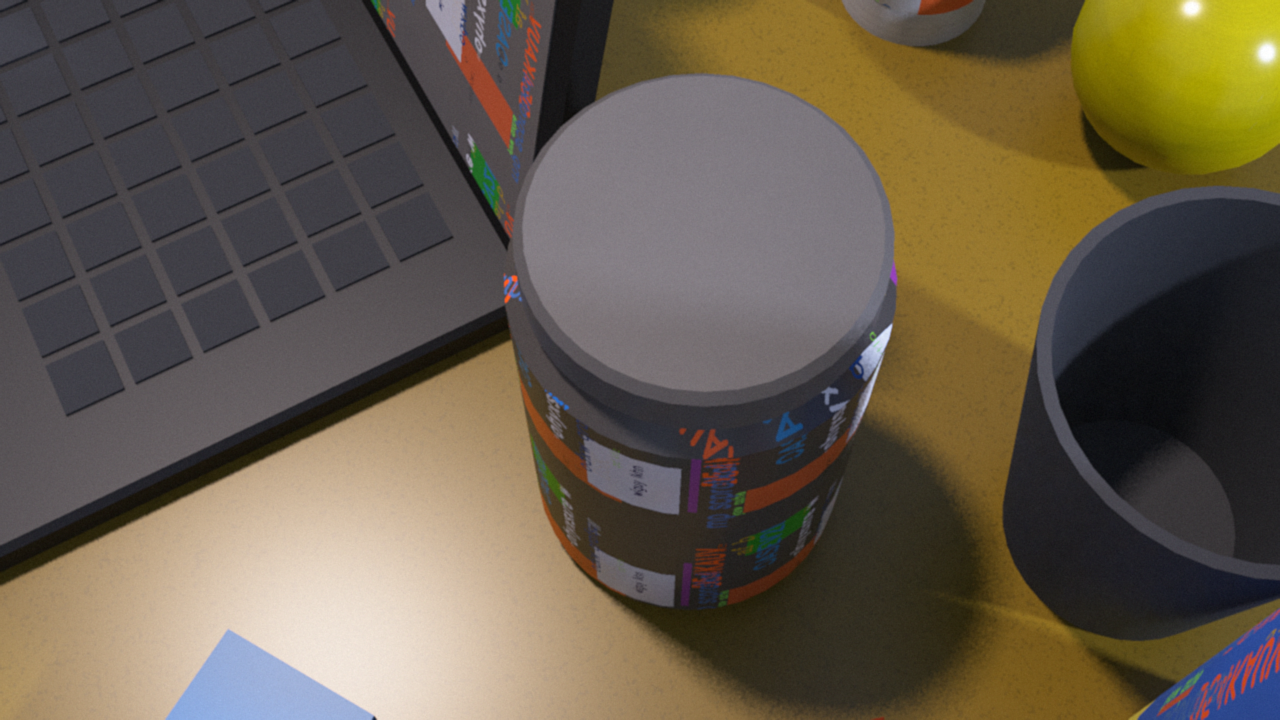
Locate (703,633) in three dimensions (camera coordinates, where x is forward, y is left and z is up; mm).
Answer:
(382, -16, -69)

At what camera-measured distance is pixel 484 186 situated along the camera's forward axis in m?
0.410

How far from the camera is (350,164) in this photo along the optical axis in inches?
16.78

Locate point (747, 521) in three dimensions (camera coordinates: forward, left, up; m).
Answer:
(0.323, -0.023, -0.034)

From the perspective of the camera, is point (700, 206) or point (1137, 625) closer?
point (700, 206)

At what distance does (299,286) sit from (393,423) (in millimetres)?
45

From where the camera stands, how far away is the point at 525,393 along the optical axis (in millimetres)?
318

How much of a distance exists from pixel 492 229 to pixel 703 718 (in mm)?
143

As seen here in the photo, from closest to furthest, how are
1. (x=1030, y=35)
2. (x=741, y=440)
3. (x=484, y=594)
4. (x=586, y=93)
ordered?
(x=741, y=440), (x=586, y=93), (x=484, y=594), (x=1030, y=35)

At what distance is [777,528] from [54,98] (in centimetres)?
24.8

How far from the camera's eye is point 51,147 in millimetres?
429

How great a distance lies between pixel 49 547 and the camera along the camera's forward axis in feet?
1.278

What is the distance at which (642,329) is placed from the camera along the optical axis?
27.5 cm

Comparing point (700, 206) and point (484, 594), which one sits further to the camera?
point (484, 594)

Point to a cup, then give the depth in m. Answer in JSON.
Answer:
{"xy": [1155, 420], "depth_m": 0.398}

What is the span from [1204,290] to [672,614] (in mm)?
150

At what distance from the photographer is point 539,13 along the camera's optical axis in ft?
1.086

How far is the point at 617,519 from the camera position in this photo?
0.329 m
